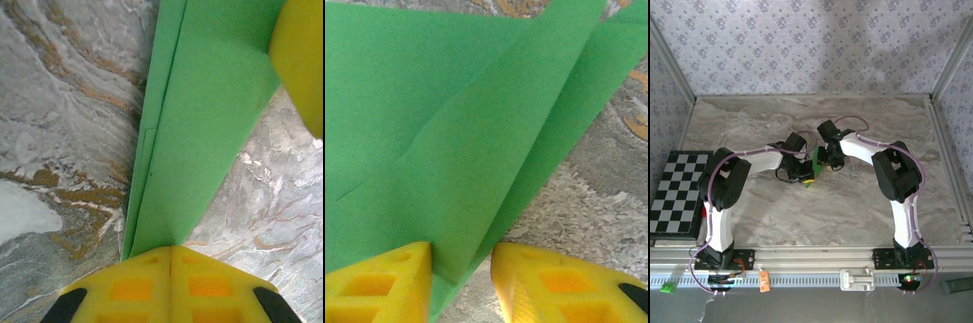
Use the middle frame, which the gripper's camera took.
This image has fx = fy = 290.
(1) how far should the hand go to the side and up or down to be in front of the paper near (450, 127)
Answer in centimeters. Format: JSON Use signs: + is right and down.
Solution: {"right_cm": -0.5, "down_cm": -4.1}
(2) In this picture, how far from the camera is the paper near (450, 127)? Answer in centimeters. Format: JSON
Solution: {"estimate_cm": 8.2}
